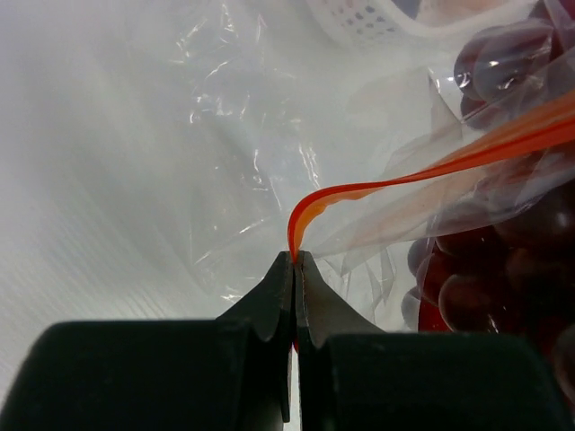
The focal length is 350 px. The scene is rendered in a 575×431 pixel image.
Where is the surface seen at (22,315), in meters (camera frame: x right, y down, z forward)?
(-0.153, 0.057, 0.197)

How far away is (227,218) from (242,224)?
1.2 centimetres

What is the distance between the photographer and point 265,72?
0.28 m

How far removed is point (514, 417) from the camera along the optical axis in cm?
2.9

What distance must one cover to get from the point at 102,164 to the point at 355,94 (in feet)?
0.73

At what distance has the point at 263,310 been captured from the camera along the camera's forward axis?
8.6 cm

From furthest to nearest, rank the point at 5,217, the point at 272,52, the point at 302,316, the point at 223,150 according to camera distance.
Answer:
the point at 272,52, the point at 223,150, the point at 5,217, the point at 302,316

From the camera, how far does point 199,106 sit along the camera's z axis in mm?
249

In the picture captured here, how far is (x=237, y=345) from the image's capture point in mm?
36

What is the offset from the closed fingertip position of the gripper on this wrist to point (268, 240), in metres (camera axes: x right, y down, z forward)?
(-0.020, 0.000, 0.129)

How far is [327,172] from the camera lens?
1.011ft

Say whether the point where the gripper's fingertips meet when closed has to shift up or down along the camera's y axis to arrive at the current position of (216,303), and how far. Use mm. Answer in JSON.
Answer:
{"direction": "down", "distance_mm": 45}

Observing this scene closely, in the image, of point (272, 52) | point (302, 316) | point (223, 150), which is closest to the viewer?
point (302, 316)

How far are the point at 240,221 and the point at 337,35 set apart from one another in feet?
0.58

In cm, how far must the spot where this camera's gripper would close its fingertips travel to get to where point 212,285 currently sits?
12.5

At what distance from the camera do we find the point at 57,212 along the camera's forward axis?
0.21 m

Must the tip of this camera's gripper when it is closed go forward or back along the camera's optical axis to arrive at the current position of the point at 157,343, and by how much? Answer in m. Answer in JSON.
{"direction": "back", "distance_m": 0.116}

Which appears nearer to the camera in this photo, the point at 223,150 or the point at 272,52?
the point at 223,150

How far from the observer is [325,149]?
1.006ft

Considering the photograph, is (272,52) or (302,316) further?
(272,52)

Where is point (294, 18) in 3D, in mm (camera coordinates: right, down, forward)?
(2, -164, 290)

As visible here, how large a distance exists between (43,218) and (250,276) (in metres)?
0.14

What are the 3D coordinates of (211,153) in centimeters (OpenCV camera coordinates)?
(-5.8, -4.5, 25.4)

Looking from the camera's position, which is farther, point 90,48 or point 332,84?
point 332,84

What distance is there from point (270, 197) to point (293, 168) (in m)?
0.03

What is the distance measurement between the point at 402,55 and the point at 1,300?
15.07 inches

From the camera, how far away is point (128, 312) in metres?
0.23
